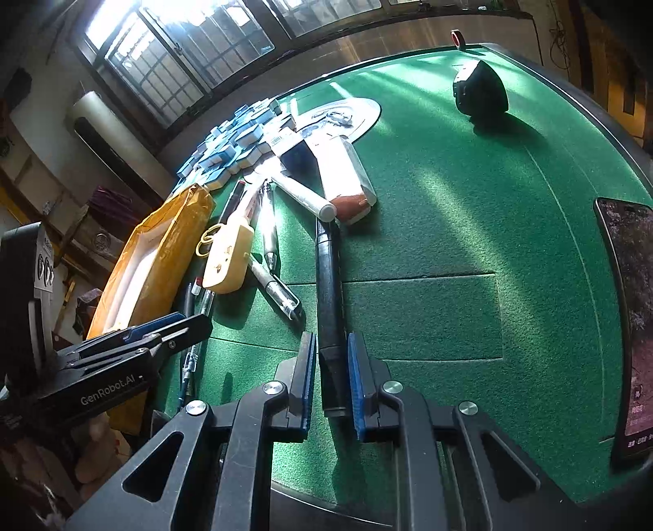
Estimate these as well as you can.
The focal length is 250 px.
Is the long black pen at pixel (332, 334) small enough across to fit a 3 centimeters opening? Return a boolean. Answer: True
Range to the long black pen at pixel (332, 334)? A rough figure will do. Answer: 13 centimeters.
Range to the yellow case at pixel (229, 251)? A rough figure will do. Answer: 20 centimeters.
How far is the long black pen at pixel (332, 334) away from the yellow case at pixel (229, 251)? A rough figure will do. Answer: 12 centimeters.
